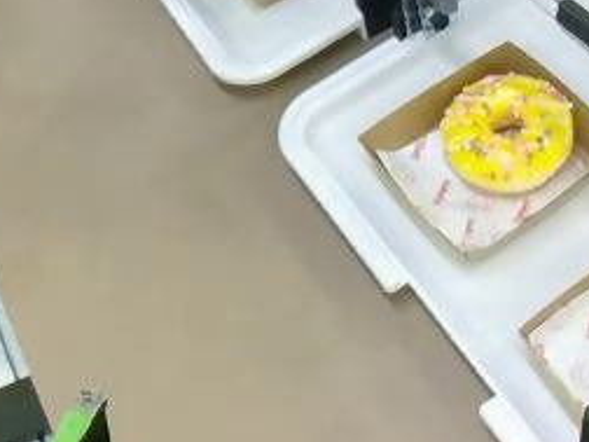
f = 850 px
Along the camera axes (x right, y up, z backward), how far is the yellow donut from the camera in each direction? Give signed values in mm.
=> (143, 42, -588)
